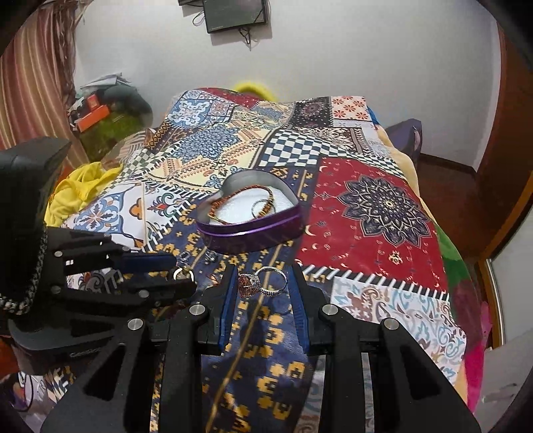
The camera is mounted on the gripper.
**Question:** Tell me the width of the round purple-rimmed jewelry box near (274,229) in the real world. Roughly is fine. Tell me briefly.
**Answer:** Somewhere near 9 centimetres.

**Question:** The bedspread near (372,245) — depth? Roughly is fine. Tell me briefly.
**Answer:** 17 centimetres.

